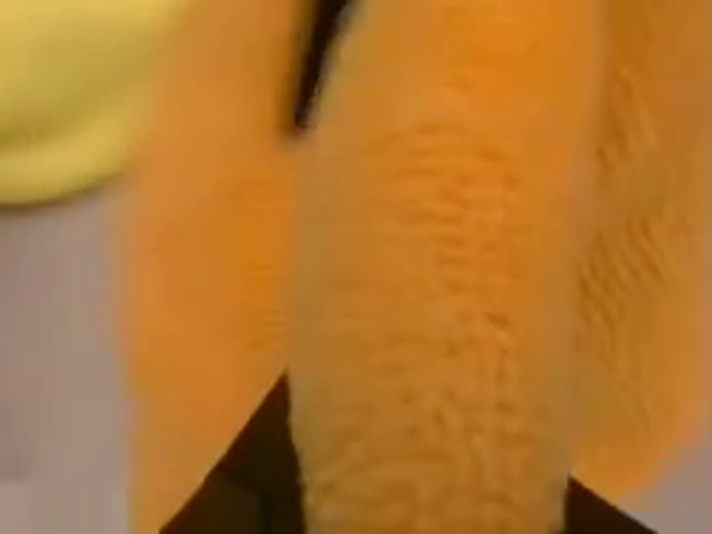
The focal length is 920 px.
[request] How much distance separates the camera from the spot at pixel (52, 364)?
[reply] around 228 millimeters
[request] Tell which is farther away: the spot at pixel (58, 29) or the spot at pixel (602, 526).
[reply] the spot at pixel (58, 29)
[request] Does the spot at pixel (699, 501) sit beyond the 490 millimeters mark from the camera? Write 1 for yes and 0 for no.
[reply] 0
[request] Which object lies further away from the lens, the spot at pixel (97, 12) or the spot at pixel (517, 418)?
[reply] the spot at pixel (97, 12)
